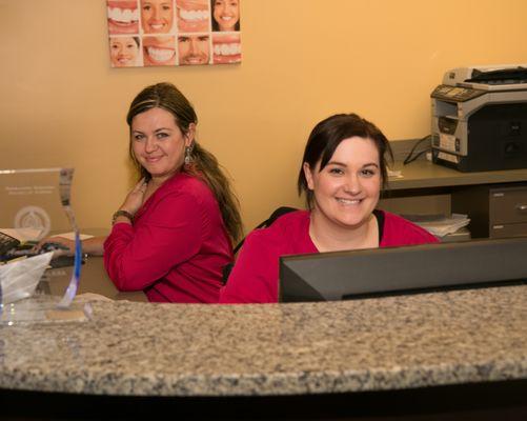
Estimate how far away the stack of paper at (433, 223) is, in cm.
370.3
